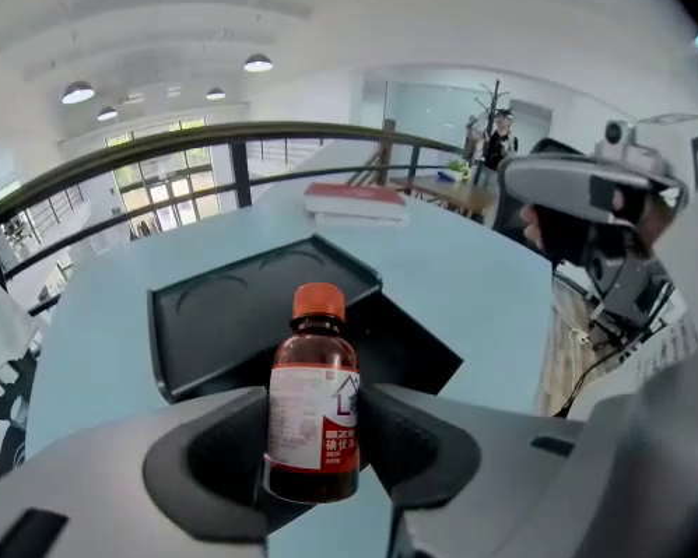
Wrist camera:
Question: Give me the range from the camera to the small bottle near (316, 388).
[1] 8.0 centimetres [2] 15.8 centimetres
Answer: 1

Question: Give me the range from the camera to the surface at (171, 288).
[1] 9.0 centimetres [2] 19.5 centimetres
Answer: 2

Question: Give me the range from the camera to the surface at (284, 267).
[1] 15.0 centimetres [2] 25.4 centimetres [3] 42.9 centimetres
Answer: 2

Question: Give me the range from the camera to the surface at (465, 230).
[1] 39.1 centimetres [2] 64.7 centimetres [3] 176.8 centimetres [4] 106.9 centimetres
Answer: 2

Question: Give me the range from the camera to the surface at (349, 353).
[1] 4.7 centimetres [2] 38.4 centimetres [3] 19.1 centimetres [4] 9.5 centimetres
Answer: 4

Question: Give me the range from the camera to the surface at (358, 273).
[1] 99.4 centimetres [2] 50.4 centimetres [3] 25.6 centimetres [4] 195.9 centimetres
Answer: 3

